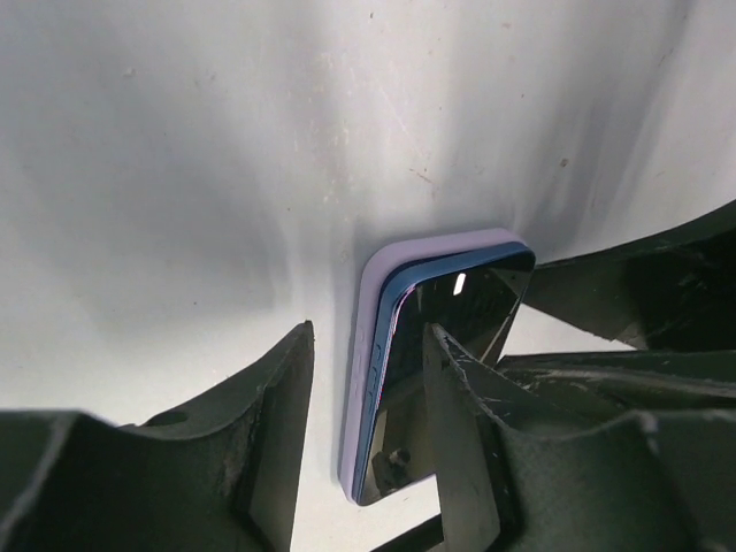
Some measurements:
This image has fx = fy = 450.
In this image, the depth of the lilac phone case seen at [363, 326] is roughly 6.7 in.
Out of pixel [458, 144] and pixel [56, 289], the one further from the camera is pixel [458, 144].
The image puts pixel [201, 68] at a depth of 4.2 in.
Seen from the camera, pixel [599, 386] lies at a depth of 5.6 in.
